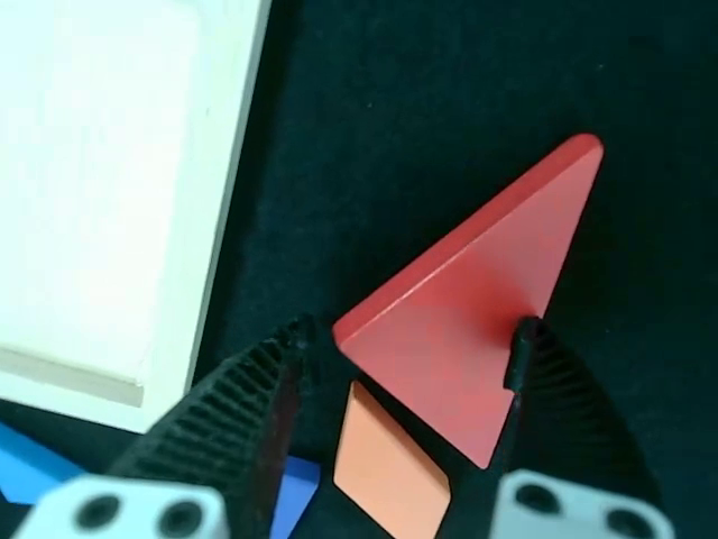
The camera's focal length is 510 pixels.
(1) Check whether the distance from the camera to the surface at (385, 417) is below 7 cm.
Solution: No
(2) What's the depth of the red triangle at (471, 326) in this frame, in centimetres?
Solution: 11.6 cm
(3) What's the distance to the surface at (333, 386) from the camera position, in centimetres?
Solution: 13.7 cm
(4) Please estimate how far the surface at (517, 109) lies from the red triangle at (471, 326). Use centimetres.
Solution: 4.8 cm
